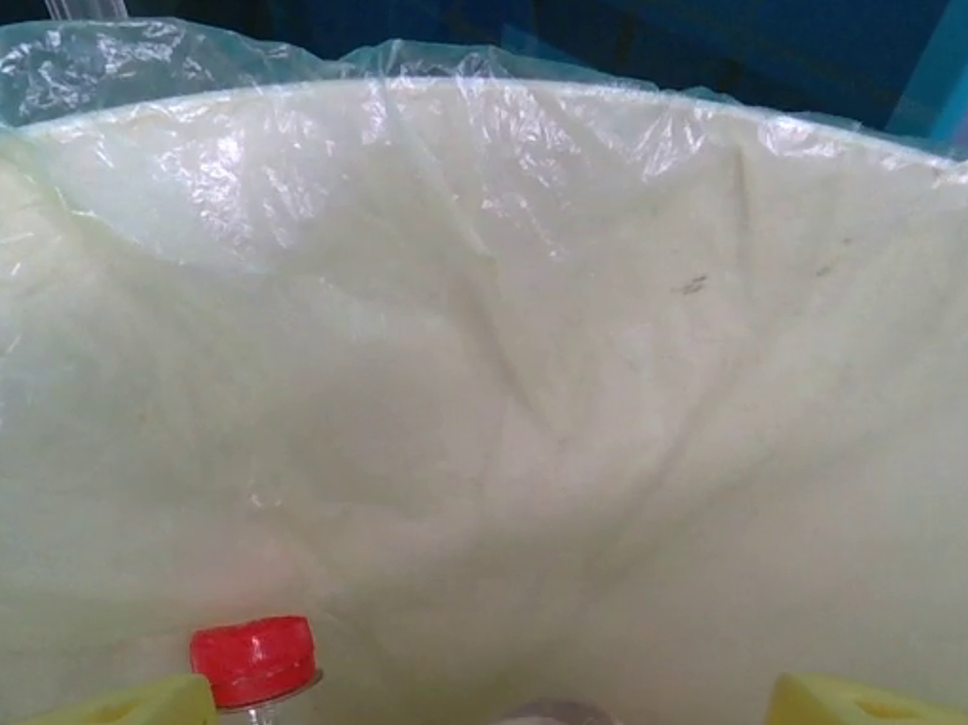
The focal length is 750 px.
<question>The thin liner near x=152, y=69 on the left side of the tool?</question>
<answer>Yes</answer>
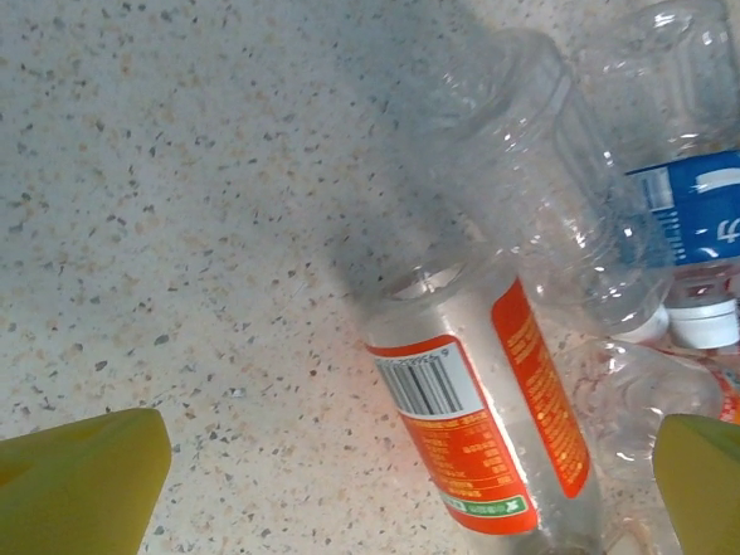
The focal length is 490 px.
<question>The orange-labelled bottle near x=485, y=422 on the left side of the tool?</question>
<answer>No</answer>
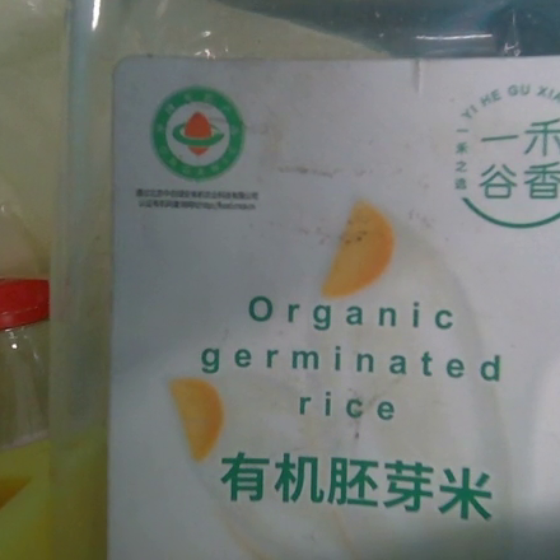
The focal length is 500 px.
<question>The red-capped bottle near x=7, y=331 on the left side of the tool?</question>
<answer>Yes</answer>
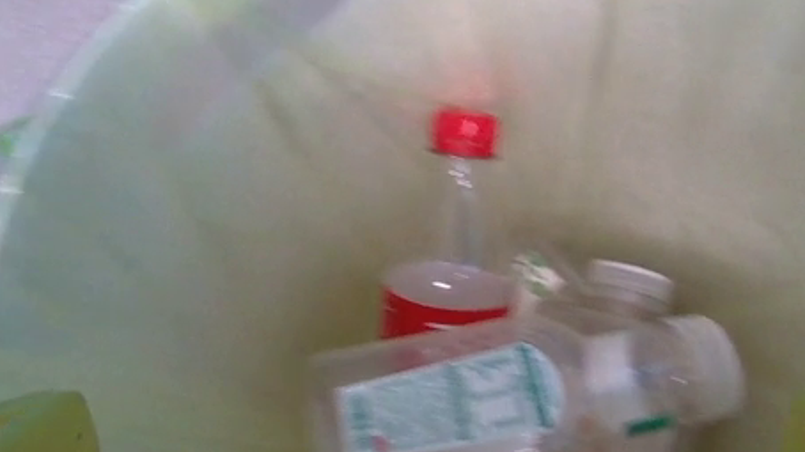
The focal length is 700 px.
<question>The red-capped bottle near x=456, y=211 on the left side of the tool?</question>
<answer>No</answer>
